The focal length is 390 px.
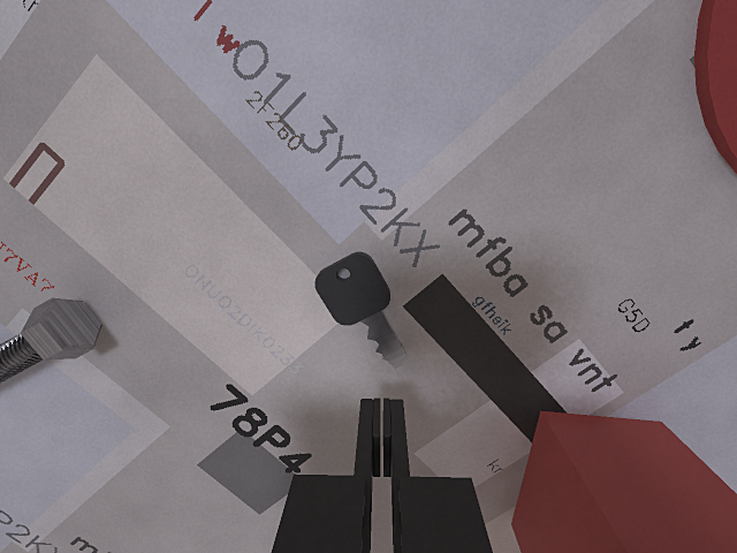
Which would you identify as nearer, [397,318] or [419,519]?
[419,519]

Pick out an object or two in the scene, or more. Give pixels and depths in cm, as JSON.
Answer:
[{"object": "bolt", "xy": [51, 335], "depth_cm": 10.3}, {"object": "key", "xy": [361, 302], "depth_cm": 11.1}, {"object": "block", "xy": [620, 491], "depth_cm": 9.5}]

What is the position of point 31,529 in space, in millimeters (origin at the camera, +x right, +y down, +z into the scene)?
(-128, 96, 147)

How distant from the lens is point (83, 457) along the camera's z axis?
0.444 ft

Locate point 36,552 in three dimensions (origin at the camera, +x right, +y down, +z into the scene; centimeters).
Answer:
(-13.0, 10.8, 15.1)

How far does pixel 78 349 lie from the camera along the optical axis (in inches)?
4.27

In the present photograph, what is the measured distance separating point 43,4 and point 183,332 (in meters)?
0.089

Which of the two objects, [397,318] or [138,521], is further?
[138,521]

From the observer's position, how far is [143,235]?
0.110 metres

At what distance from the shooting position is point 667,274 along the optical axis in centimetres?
10.9

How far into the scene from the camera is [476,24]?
91 millimetres

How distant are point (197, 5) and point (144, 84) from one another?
0.92 inches

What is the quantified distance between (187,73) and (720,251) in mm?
149

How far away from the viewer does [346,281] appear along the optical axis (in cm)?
10.9

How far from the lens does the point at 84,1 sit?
9.2cm

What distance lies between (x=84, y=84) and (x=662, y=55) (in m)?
0.142

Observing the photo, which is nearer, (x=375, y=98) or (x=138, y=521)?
(x=375, y=98)

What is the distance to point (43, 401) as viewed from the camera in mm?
128
